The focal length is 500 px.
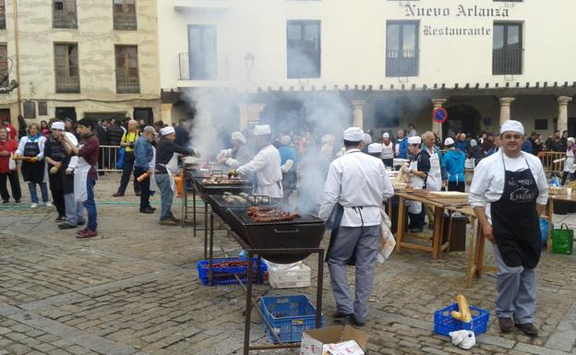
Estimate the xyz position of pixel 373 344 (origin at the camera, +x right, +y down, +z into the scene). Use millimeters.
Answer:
(708, 1386, 4168)

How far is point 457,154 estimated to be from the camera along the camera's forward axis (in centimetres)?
1011

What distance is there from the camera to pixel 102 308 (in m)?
4.91

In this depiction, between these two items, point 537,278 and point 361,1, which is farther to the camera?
point 361,1

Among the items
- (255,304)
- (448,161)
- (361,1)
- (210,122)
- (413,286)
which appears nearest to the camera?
(255,304)

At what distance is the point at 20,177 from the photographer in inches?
629

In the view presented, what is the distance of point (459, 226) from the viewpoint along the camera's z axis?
7.17 m

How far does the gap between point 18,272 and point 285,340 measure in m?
3.83

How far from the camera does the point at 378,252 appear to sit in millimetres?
4809

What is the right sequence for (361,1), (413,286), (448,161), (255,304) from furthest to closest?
1. (361,1)
2. (448,161)
3. (413,286)
4. (255,304)

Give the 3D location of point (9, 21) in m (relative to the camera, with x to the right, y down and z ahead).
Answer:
(-12.49, -7.00, 22.55)

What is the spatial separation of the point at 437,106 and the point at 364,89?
11.3ft

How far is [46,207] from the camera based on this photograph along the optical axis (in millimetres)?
10719

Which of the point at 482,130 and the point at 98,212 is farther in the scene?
the point at 482,130

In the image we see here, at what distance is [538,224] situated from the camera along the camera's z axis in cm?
432

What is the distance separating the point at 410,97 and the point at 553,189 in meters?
15.3

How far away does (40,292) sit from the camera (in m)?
5.36

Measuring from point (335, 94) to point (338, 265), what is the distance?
17.0 m

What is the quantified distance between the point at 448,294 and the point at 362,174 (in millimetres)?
1883

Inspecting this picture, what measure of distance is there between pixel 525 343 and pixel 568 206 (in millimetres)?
6860

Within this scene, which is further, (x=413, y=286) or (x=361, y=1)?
(x=361, y=1)

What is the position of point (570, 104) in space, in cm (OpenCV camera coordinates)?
(1363, -352, 2428)

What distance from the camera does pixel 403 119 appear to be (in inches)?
937
